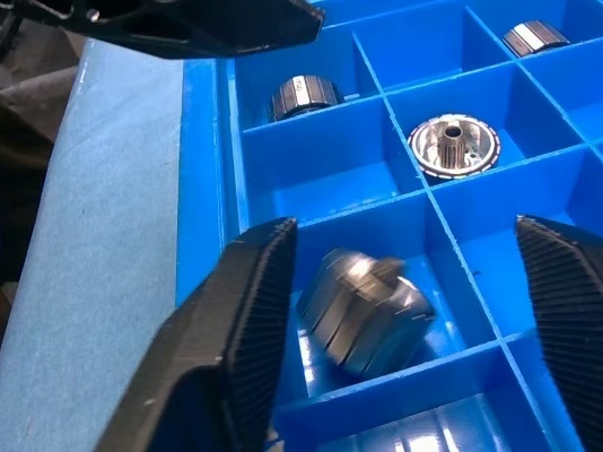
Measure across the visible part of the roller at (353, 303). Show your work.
Physical span ≈ 3.7 cm
Endpoints: (313, 277), (418, 346)
Apparent span = √((418 − 313)² + (346 − 277)²) = 126 px
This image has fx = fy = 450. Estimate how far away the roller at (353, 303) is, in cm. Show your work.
Depth = focal length × physical span ÷ apparent span = 450 × 3.7 ÷ 126 = 13.2 cm
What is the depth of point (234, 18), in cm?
8.1
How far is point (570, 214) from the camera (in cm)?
16.8
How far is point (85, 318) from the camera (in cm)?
16.9
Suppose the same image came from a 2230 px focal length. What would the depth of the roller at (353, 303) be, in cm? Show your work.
Depth = focal length × physical span ÷ apparent span = 2230 × 3.7 ÷ 126 = 65.5 cm
